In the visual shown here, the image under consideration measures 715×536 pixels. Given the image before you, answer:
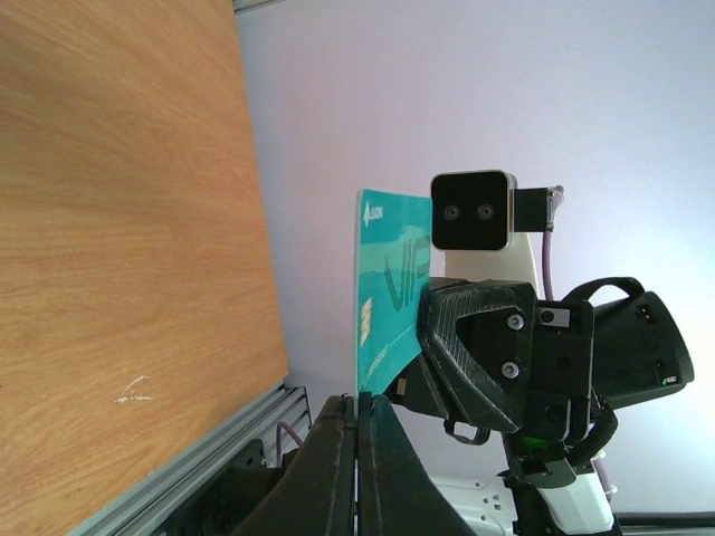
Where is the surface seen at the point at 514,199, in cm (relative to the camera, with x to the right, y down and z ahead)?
(8.2, -3.4, 22.4)

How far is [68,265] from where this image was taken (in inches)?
13.58

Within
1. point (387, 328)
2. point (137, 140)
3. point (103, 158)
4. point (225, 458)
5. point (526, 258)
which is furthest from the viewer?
point (225, 458)

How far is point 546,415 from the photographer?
0.186 m

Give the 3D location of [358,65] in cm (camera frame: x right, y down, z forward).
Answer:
(0.7, -35.3, 77.0)

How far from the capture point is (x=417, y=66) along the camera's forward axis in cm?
75.0

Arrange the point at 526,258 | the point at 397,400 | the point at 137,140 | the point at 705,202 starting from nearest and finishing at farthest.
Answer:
the point at 397,400 → the point at 526,258 → the point at 137,140 → the point at 705,202

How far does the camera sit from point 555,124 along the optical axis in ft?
2.302

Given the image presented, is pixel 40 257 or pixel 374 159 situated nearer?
pixel 40 257

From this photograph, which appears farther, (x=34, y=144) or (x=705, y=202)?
(x=705, y=202)

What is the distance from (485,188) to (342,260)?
0.555m

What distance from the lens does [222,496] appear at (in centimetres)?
47.2

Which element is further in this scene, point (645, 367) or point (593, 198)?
point (593, 198)

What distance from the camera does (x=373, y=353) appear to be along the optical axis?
0.358ft

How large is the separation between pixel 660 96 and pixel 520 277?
0.640 m

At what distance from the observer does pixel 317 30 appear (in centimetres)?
78.7

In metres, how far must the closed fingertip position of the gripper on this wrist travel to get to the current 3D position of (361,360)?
0.013

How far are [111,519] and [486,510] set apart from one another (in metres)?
0.367

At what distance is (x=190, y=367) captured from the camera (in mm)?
480

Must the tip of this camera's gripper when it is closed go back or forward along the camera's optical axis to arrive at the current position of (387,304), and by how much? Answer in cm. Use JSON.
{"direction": "forward", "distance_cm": 2.2}

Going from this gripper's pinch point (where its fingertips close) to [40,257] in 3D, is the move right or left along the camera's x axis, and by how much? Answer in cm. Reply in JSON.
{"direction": "left", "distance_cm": 23.3}

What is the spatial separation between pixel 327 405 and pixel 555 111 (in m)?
0.752

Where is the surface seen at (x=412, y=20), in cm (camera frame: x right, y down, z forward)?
(10.2, -42.3, 75.2)

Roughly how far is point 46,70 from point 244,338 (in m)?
0.382

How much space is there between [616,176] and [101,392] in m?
0.742

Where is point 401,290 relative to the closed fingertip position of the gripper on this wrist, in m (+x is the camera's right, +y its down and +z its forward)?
(0.013, -0.026, 0.032)

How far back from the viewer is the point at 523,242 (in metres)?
0.229
